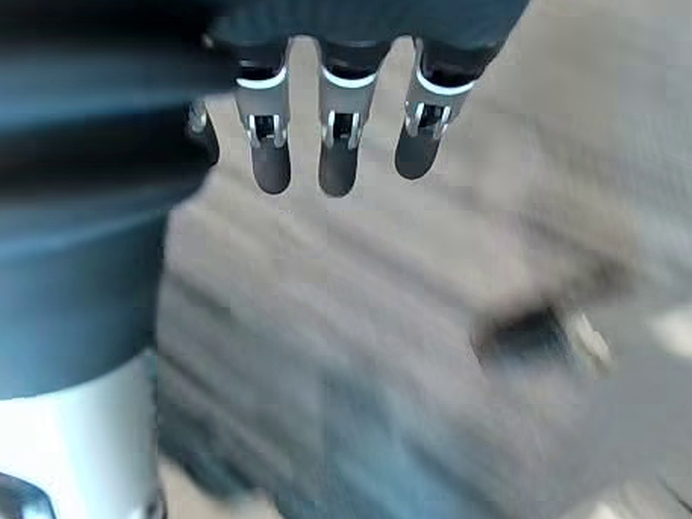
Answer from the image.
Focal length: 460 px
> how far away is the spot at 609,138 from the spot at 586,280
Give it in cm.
13.4 cm.
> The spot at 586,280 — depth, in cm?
45.1 cm.
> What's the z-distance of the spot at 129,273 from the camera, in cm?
6.4 cm.
